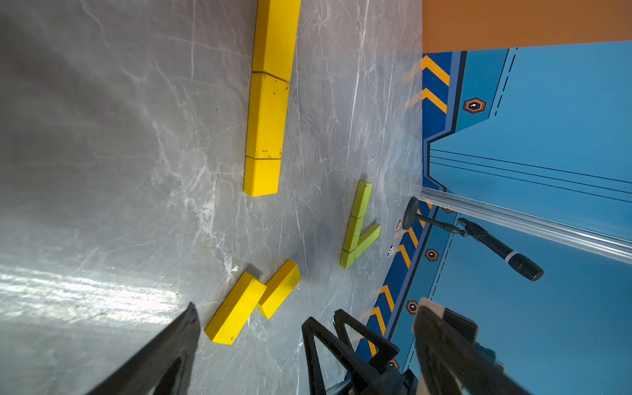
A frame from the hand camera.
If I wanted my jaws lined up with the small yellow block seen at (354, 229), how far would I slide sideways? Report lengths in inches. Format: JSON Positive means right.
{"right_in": 3.1}
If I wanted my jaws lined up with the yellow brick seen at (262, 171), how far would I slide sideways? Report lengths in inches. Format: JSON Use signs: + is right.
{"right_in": -1.6}
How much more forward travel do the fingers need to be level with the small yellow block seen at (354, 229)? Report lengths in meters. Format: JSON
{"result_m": 0.260}
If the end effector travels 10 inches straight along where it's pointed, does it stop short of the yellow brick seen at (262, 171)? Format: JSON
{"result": false}
